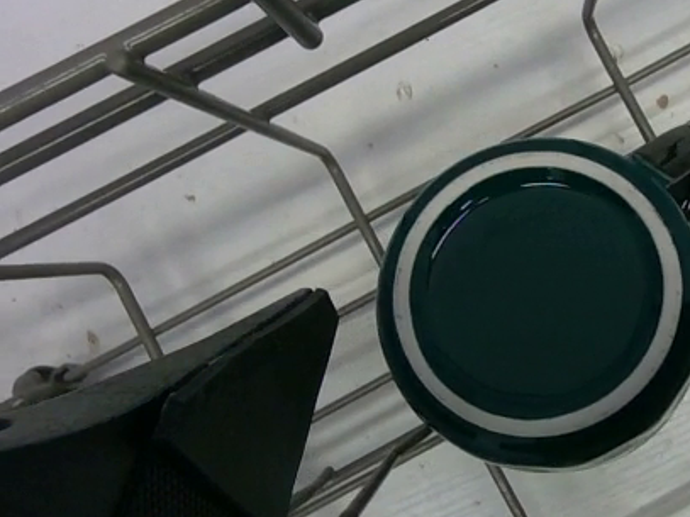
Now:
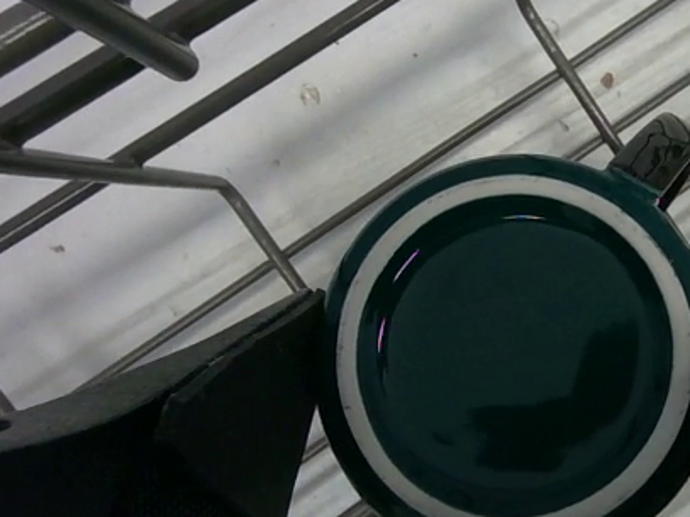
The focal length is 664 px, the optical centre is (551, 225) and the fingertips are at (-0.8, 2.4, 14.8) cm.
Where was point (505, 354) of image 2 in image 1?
[521, 292]
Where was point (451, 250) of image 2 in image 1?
[495, 207]
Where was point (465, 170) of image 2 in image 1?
[513, 146]
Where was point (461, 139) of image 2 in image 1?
[526, 136]
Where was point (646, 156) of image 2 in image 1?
[666, 149]
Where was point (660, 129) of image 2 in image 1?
out of view
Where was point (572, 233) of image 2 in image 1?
[591, 202]
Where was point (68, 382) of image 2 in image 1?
[182, 307]
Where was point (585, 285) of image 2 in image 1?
[594, 245]
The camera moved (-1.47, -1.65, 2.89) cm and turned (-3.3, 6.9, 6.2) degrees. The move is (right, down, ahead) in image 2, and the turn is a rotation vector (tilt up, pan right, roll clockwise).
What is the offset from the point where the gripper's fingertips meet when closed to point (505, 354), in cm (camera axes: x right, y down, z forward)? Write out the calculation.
Match in image 1: (521, 292)
Lens distortion: small
With the camera's turn undone = (521, 292) rotated by (3.3, -6.9, -6.2) degrees = (446, 261)
Shift in y = 261 - 354 = -93 px
Pixels from centre = 261 - 225 = 36 px
Depth = (focal length * move down - pixels from centre * move ahead) / shift = (664 * (-1.65) - 36 * 2.89) / (-93) = (-1095.6 - 104.04) / (-93) = -1199.64 / (-93) = 12.9 cm
Right of the camera = (x - centre x) * depth / focal length = (505 - 551) * 12.9 / 664 = -0.9 cm
Down from the camera = (y - centre y) * depth / focal length = (354 - 225) * 12.9 / 664 = 2.5 cm
Offset = (right, down, depth) - fingertips = (-0.9, 2.5, 12.9) - (-0.8, 2.4, 14.8) = (-0.1, 0.1, -1.9) cm
Would closing now pinch that exact spot? maybe
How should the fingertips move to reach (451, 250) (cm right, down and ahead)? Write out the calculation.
Match in image 1: (495, 207)
Lens distortion: small
With the camera's turn undone = (495, 207) rotated by (3.3, -6.9, -6.2) degrees = (409, 179)
Shift in y = 179 - 250 = -71 px
Pixels from centre = 179 - 225 = -46 px
Depth = (focal length * move down - pixels from centre * move ahead) / shift = (664 * (-1.65) - (-46) * 2.89) / (-71) = (-1095.6 - (-132.94)) / (-71) = -962.66 / (-71) = 13.6 cm
Right of the camera = (x - centre x) * depth / focal length = (451 - 551) * 13.6 / 664 = -2.0 cm
Down from the camera = (y - centre y) * depth / focal length = (250 - 225) * 13.6 / 664 = 0.5 cm
Offset = (right, down, depth) - fingertips = (-2.0, 0.5, 13.6) - (-0.8, 2.4, 14.8) = (-1.2, -1.9, -1.2) cm
Would closing now pinch that exact spot? no
